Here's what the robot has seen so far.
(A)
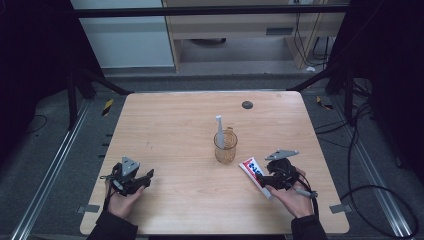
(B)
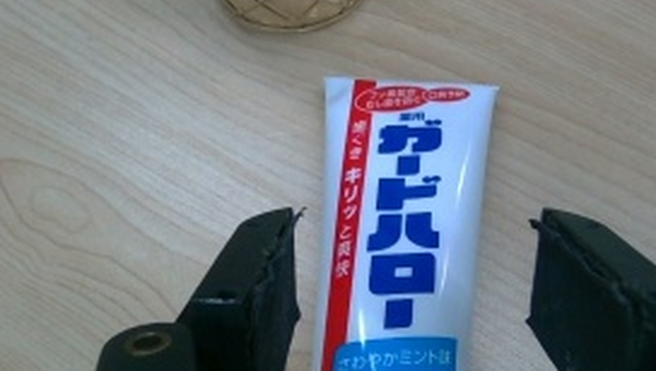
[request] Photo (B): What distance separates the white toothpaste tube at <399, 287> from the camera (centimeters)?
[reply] Roughly 13.5 cm.
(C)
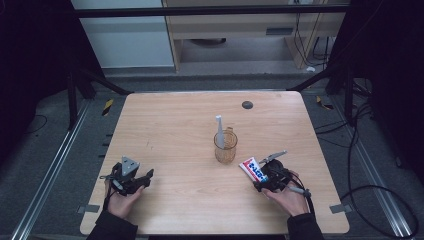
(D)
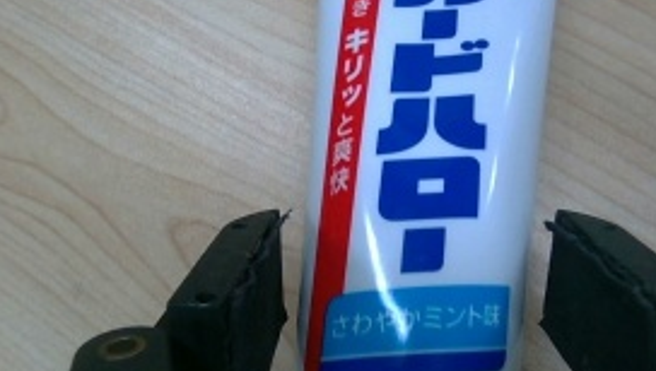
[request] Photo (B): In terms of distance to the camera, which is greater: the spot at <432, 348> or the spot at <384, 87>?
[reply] The spot at <384, 87>.
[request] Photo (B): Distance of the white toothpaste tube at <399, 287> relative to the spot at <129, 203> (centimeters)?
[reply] Roughly 10.3 cm.
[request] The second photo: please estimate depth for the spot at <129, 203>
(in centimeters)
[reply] Roughly 18.6 cm.
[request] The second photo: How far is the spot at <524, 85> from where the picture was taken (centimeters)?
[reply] Roughly 19.3 cm.
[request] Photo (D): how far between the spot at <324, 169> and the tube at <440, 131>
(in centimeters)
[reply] Roughly 2.3 cm.
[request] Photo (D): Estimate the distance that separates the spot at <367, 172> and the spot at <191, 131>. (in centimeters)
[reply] Roughly 5.7 cm.
